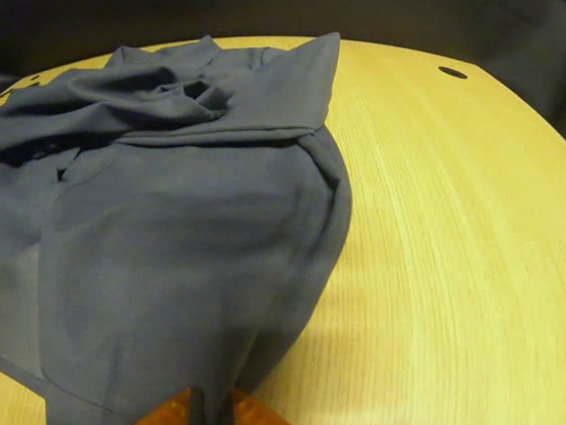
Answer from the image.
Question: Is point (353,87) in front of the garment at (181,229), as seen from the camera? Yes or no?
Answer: No

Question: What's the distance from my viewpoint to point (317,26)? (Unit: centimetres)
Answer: 56.2 centimetres from the camera.

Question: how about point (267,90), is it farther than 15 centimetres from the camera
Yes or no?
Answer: Yes

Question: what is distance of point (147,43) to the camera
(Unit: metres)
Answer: 0.581 metres.

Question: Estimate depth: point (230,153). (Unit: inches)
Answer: The depth is 10.1 inches.

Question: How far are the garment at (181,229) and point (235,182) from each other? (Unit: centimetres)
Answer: The distance is about 5.9 centimetres.

